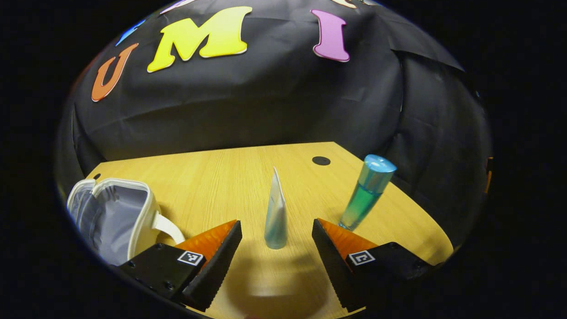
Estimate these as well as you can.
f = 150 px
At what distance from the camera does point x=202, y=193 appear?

23.7 centimeters, roughly.

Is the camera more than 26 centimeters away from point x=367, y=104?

yes

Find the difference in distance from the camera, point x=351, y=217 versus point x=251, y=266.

Looks like 3.7 centimeters.

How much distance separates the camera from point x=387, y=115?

It's roughly 53.4 centimeters from the lens.

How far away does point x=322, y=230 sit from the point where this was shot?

Maybe 11.4 centimeters.

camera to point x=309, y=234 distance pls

Approximately 18.0 centimeters.

